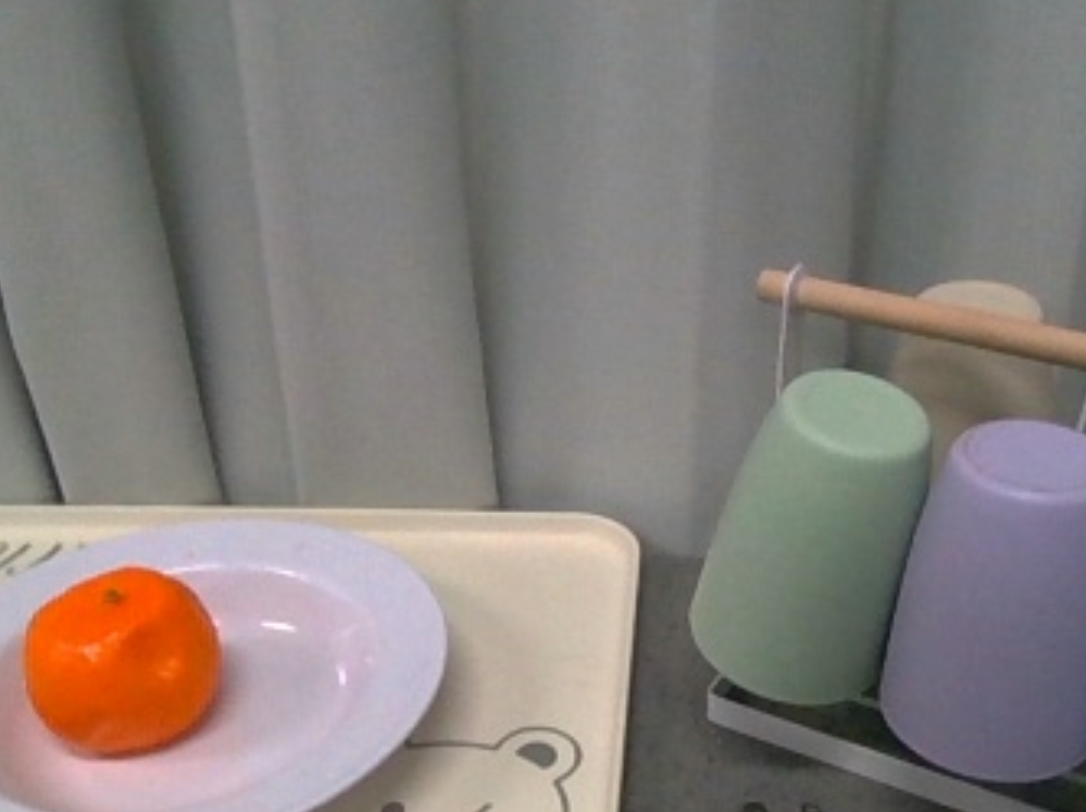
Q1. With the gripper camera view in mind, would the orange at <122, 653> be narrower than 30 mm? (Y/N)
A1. N

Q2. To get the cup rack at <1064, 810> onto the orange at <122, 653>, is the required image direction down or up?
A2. Up

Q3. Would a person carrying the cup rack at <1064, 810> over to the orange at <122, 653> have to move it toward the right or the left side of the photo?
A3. Left

